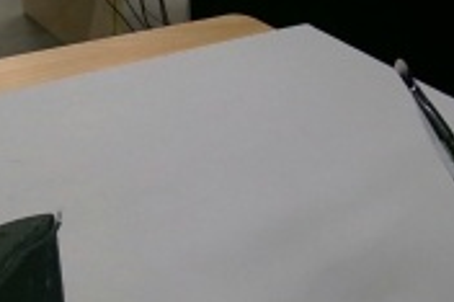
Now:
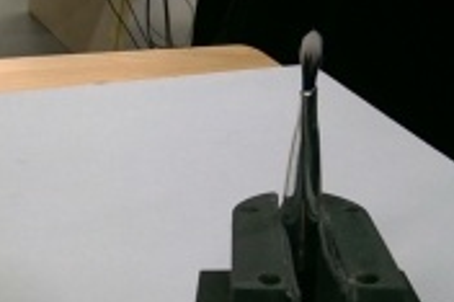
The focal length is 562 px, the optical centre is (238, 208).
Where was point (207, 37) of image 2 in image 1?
[202, 11]
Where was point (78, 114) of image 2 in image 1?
[70, 106]
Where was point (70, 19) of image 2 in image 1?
[65, 15]
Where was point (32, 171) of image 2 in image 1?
[27, 169]
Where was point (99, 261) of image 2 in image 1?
[103, 252]
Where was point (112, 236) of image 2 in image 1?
[114, 224]
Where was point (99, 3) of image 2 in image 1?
out of view
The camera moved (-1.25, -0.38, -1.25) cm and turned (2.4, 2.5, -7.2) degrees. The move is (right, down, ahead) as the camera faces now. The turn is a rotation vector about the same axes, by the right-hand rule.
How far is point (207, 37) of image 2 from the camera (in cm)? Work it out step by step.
Match in image 1: (202, 11)
Lens distortion: small
With the camera's turn undone = (202, 11) rotated by (-2.4, -2.5, 7.2) degrees = (201, 32)
Parallax in x = 201 − 207 = -6 px, too small to triangulate
Depth ≈ 154.8 cm
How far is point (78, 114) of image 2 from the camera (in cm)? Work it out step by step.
Match in image 1: (70, 106)
Lens distortion: small
With the camera's turn undone = (70, 106) rotated by (-2.4, -2.5, 7.2) degrees = (57, 107)
Parallax in x = 57 − 78 = -21 px
Pixels from centre = 57 − 238 = -181 px
Depth = (focal length × move right − pixels from centre × move ahead) / parallax = (562 × (-1.25) − (-181) × (-1.25)) / (-21) = (-702.5 − 226.25) / (-21) = -928.75 / (-21) = 44.2 cm
